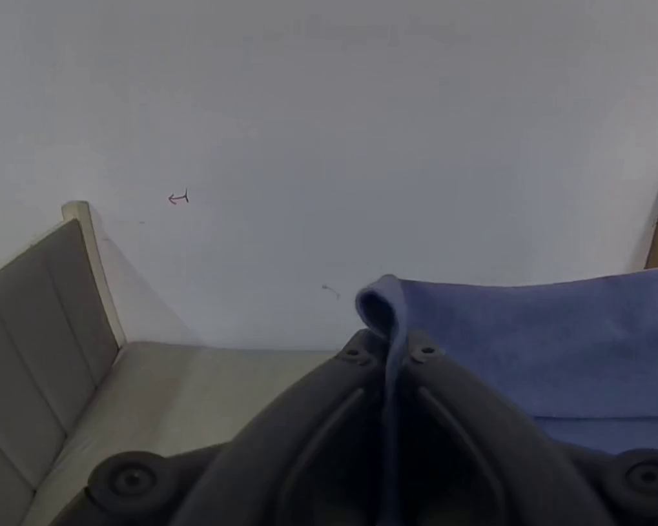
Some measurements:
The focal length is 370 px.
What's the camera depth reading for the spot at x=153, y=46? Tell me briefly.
Close to 61.5 centimeters.

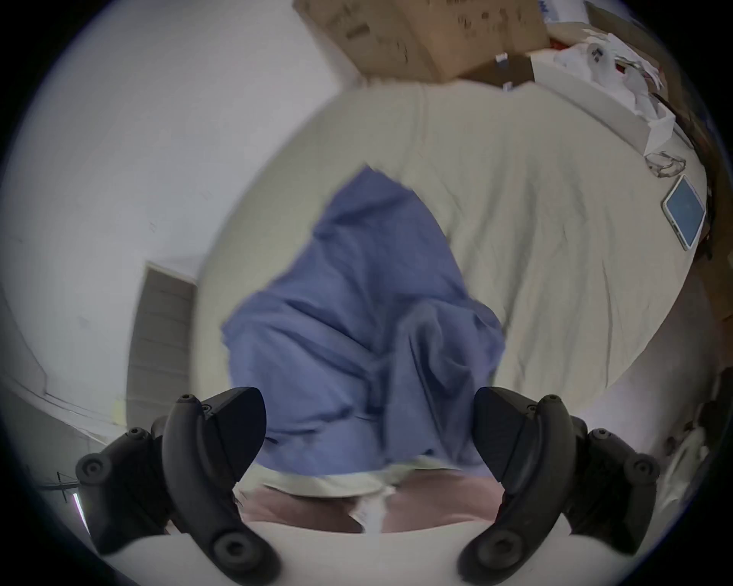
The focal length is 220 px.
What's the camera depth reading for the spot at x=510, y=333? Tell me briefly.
Close to 19.0 centimeters.

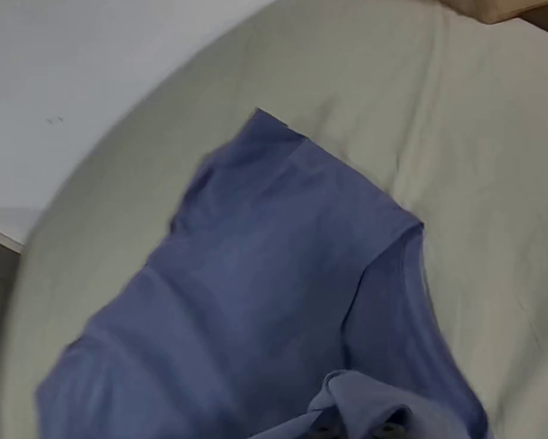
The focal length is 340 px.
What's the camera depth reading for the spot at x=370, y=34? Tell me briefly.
Close to 44.0 centimeters.

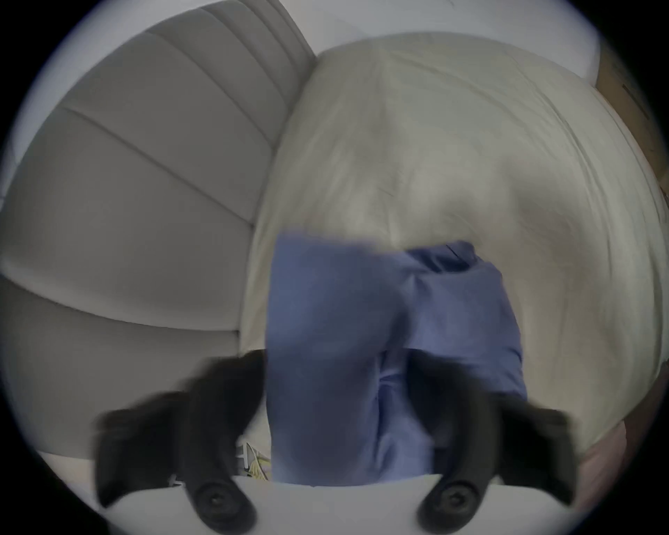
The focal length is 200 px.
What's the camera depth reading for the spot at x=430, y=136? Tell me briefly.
Close to 20.1 centimeters.

